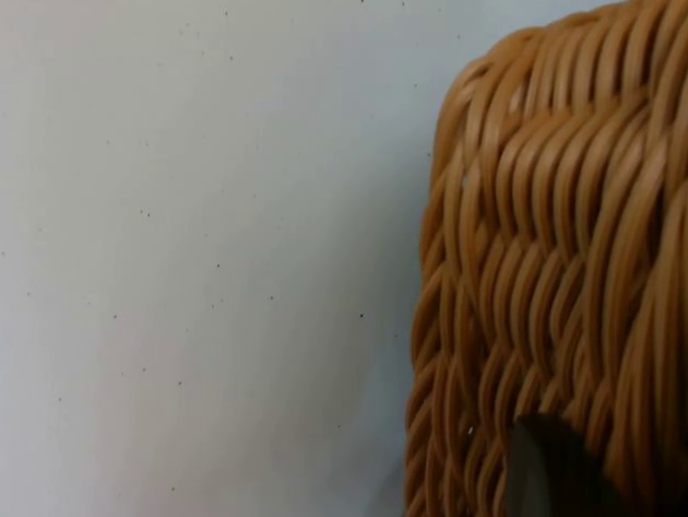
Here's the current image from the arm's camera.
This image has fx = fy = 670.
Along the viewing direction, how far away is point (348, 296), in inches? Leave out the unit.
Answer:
10.5
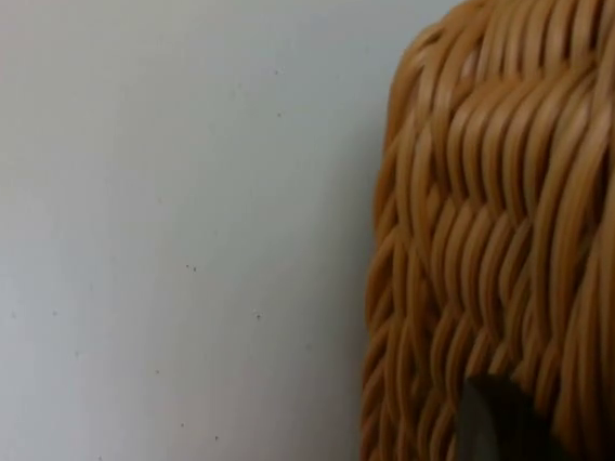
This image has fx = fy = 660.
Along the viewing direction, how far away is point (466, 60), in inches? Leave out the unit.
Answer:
5.1
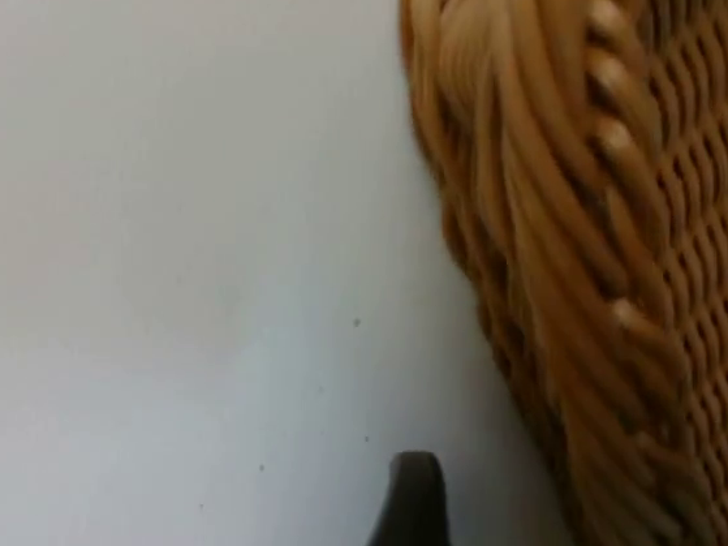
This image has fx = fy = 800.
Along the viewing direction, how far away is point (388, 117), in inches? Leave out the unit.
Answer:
5.9
